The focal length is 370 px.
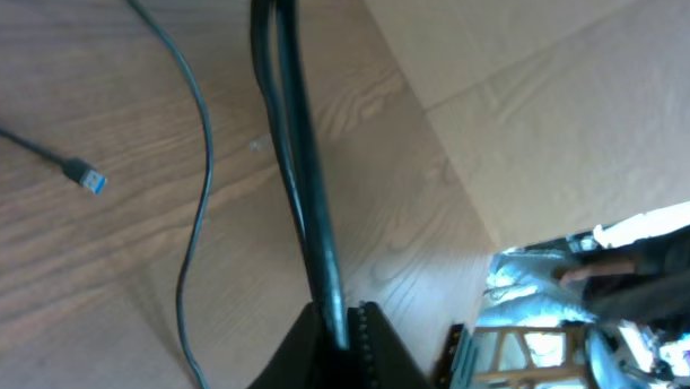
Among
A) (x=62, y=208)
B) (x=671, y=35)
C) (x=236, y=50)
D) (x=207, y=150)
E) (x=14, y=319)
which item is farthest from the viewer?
(x=671, y=35)

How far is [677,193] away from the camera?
2.400ft

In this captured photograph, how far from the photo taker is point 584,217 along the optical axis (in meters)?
0.826

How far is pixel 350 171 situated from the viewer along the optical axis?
569 mm

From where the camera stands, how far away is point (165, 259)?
0.314m

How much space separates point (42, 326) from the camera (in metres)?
0.239

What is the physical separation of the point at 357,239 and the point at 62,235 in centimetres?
34.6

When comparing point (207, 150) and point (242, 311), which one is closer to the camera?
point (242, 311)

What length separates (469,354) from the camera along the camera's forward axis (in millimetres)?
617

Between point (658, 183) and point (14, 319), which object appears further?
point (658, 183)

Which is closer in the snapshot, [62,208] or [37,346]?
[37,346]

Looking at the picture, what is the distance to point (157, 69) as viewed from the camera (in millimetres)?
368

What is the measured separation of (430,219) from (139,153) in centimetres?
53.6

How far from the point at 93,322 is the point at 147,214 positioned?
93mm

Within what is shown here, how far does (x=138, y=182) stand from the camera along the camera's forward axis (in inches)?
12.52

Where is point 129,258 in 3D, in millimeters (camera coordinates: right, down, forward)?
(-174, 51, 293)

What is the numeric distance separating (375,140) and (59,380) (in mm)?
534

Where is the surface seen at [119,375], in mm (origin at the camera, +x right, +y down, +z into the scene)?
(-163, 131, 262)

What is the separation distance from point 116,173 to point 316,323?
297mm

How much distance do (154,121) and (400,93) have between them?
581mm

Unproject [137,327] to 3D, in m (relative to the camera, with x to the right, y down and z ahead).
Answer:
(-0.161, 0.103, 0.280)

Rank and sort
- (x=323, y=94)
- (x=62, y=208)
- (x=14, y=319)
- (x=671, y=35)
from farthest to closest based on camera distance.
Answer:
(x=671, y=35) → (x=323, y=94) → (x=62, y=208) → (x=14, y=319)

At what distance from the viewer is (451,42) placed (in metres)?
0.792
